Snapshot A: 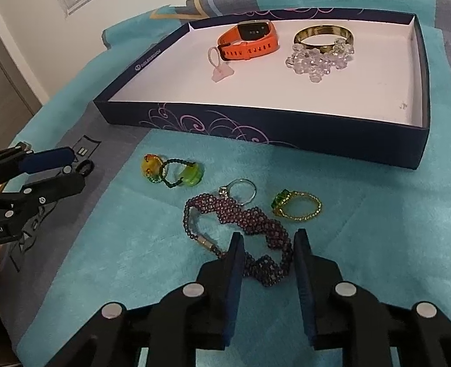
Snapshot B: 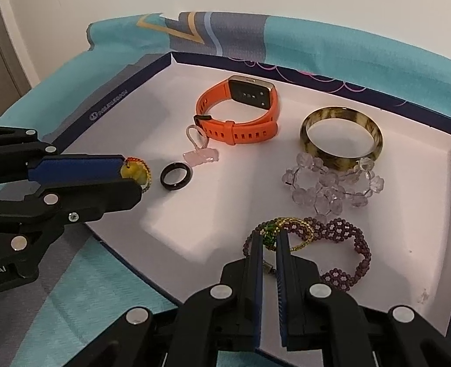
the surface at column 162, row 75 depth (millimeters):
270
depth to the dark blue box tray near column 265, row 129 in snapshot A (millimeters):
162
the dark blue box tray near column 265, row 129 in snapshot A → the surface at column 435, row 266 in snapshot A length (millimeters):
123
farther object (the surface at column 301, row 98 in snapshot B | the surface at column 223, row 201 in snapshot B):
surface at column 301, row 98 in snapshot B
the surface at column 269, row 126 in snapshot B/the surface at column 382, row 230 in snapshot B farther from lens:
surface at column 269, row 126 in snapshot B
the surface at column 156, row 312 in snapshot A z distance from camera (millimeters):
69
